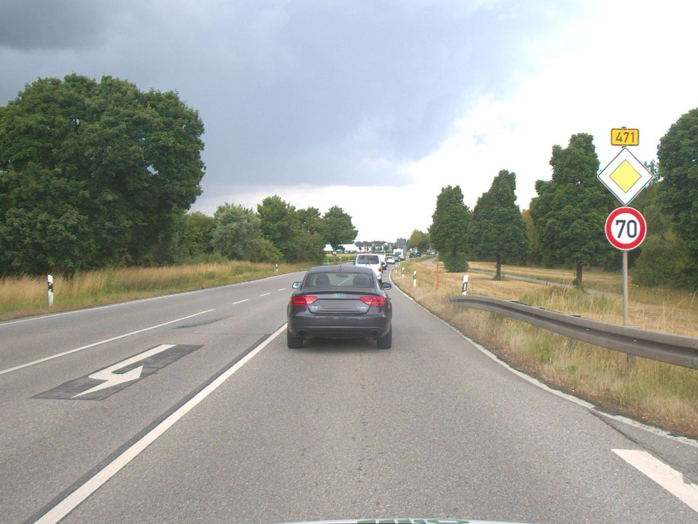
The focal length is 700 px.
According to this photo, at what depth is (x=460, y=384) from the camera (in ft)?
28.8

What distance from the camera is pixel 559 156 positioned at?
48628 mm

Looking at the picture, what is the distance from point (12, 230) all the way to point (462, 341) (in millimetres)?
25761

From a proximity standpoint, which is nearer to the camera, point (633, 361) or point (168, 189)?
point (633, 361)

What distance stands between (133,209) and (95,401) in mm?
29476

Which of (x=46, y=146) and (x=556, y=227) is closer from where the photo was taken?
(x=46, y=146)

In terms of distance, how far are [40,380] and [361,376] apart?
159 inches

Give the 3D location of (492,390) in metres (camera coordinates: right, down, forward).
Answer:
(1.72, 1.46, 8.41)

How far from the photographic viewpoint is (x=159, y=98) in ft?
119

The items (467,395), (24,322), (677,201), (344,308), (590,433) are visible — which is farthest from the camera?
(677,201)

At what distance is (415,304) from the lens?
25.6 metres

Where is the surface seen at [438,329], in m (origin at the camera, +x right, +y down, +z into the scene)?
(1.98, 1.43, 15.62)

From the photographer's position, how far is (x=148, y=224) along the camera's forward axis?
43979 mm

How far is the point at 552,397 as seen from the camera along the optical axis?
7.93 metres

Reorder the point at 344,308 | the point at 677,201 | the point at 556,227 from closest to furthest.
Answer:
the point at 344,308 → the point at 677,201 → the point at 556,227

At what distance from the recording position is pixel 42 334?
14.4 meters

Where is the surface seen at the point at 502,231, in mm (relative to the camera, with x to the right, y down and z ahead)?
(14703, -2823, 66993)

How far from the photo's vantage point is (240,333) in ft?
48.7

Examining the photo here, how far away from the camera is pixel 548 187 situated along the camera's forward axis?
159 feet

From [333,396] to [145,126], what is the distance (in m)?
29.0

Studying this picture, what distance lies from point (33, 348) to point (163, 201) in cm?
2526

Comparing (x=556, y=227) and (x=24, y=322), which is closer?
(x=24, y=322)

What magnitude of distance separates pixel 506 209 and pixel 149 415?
6298 cm
